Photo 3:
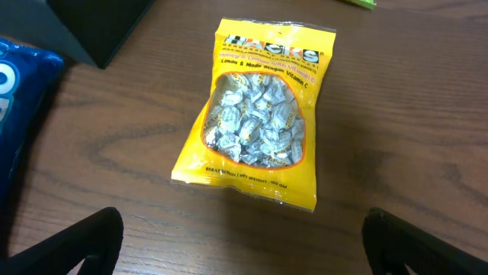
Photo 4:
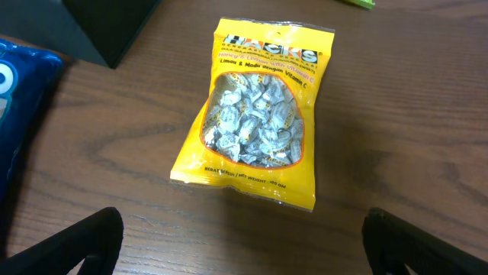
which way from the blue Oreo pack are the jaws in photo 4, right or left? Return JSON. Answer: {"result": "right"}
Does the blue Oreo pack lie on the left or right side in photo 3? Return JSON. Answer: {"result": "left"}
